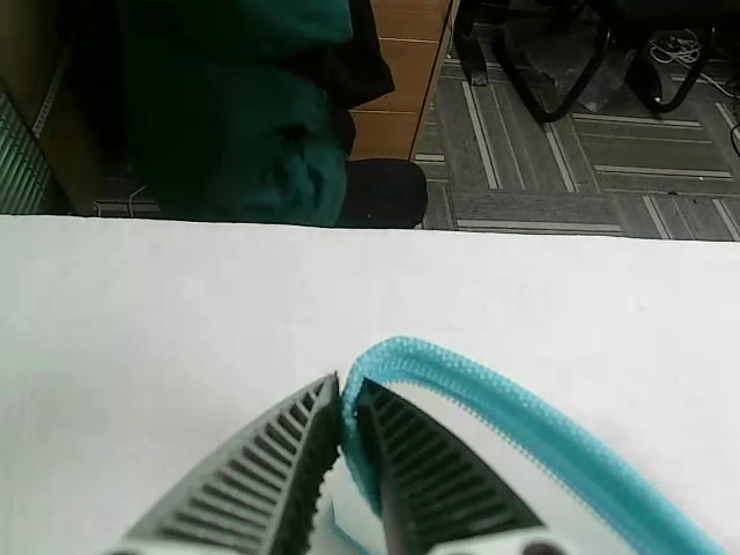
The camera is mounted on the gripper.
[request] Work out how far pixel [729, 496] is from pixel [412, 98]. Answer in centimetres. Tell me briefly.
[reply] Looks like 109.3 cm.
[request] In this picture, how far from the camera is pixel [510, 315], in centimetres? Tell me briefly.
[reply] It's about 34.4 cm away.
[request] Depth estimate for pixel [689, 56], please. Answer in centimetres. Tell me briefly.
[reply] Depth: 194.2 cm.
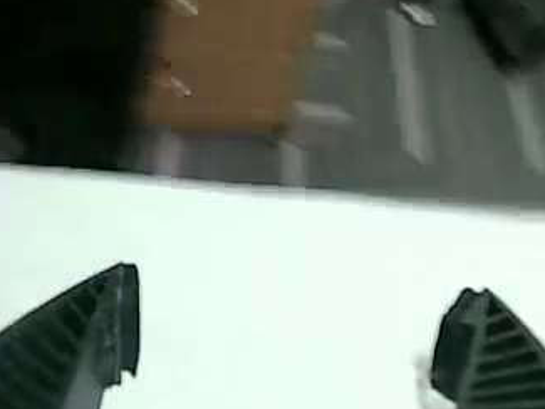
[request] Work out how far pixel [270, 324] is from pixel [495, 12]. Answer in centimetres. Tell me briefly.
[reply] Looks like 175.7 cm.
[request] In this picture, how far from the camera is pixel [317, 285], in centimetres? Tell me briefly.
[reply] It's about 44.9 cm away.
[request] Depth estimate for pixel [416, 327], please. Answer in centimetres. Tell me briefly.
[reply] Depth: 43.9 cm.
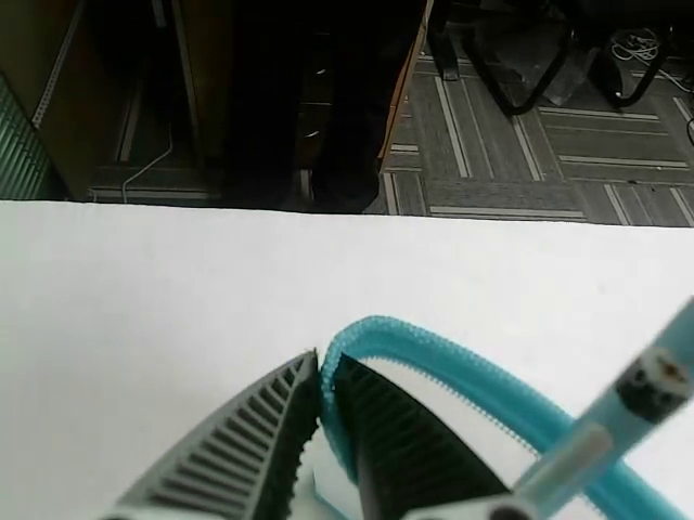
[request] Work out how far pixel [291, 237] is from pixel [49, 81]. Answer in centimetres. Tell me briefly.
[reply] Looks like 97.8 cm.
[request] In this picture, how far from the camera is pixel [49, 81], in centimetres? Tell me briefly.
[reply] It's about 103.7 cm away.
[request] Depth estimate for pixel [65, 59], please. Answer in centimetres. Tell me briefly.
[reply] Depth: 109.7 cm.
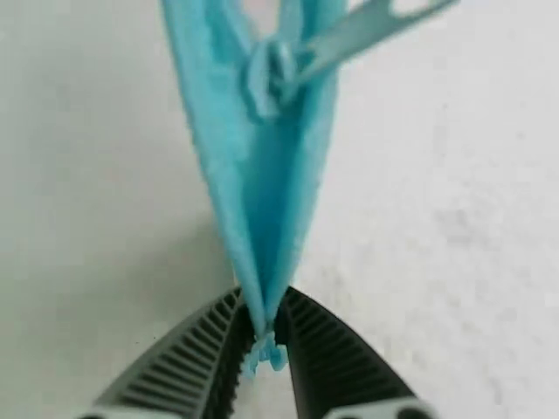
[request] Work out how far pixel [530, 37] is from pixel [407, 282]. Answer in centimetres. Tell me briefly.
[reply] Looks like 22.8 cm.
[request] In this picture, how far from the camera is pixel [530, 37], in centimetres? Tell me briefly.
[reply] It's about 31.8 cm away.
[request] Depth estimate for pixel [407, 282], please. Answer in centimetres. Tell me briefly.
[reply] Depth: 26.2 cm.
